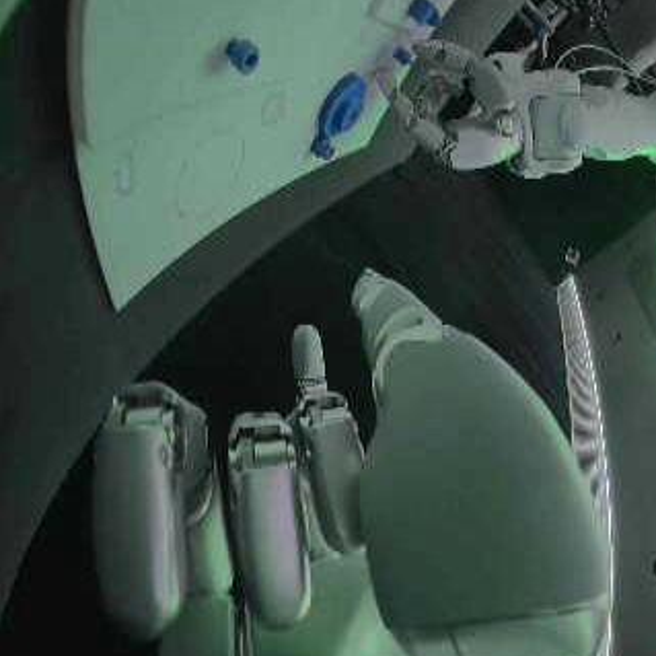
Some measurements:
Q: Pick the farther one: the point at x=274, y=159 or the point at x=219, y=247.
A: the point at x=219, y=247
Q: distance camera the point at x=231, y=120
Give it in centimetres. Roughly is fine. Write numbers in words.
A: eighteen centimetres
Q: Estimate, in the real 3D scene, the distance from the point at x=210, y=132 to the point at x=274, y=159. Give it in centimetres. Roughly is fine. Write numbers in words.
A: ten centimetres
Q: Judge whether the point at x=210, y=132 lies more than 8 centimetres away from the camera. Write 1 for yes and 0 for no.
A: 1
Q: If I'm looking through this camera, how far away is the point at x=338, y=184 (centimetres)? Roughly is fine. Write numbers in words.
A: forty-nine centimetres
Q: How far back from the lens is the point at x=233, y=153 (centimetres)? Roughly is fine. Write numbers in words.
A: twenty centimetres
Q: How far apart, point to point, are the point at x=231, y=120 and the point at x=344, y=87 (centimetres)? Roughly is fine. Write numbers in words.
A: thirteen centimetres
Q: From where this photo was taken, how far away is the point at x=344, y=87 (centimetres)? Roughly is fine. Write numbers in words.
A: twenty-four centimetres
